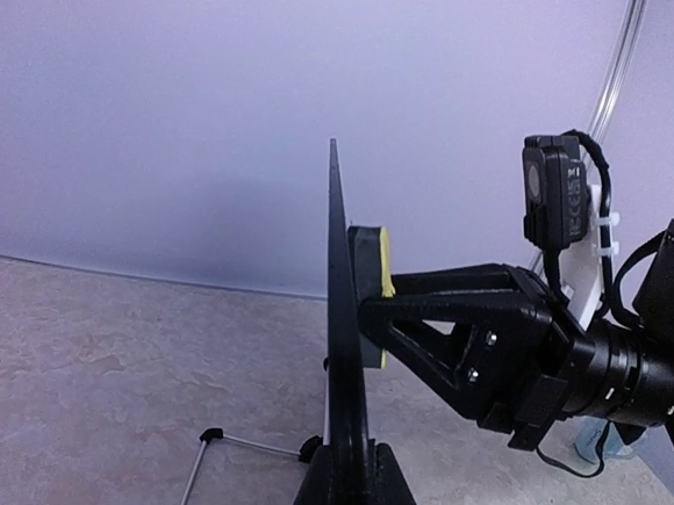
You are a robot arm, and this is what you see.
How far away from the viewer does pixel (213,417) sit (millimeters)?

Maybe 400 millimetres.

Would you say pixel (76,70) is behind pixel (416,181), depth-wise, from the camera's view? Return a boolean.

False

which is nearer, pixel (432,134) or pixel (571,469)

Looks like pixel (571,469).

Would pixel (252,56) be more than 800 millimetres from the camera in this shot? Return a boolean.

False

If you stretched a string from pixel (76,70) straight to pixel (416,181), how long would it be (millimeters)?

~567 millimetres

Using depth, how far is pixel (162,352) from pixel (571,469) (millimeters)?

Estimated: 574 millimetres.

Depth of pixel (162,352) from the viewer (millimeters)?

I'd estimate 463 millimetres.

